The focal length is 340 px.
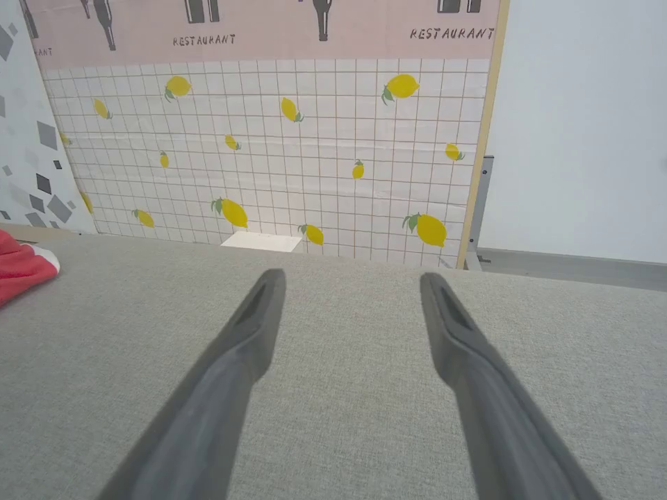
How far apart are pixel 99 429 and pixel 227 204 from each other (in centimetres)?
88.3

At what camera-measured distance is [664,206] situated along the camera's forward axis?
89.2 cm

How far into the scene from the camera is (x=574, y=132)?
0.88m

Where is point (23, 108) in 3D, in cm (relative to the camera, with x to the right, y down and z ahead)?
(-100.3, -45.8, 108.6)

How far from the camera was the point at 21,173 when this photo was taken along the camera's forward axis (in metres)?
1.23

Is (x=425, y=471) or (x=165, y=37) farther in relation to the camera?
(x=165, y=37)

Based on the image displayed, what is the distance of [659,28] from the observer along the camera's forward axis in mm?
735

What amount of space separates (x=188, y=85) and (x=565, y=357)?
1.02m

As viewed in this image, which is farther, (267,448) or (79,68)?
(79,68)

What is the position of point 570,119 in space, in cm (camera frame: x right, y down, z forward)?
(61.3, -33.7, 86.5)

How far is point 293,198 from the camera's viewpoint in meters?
1.00

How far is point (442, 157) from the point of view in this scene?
835 mm

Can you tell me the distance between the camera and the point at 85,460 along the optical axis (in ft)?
0.72

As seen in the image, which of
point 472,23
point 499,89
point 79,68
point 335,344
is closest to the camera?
point 335,344

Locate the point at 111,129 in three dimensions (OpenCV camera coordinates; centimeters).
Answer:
(-67.7, -36.8, 104.5)

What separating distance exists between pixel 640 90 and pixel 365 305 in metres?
0.95

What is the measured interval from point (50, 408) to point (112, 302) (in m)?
0.14

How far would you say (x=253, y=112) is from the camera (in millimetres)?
910

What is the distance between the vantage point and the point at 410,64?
76.9 centimetres

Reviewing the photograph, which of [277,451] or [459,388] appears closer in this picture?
[459,388]

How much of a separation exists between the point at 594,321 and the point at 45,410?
1.589ft

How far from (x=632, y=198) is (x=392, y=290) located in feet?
3.06

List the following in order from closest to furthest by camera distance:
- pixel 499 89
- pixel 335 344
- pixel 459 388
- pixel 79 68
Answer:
1. pixel 459 388
2. pixel 335 344
3. pixel 499 89
4. pixel 79 68
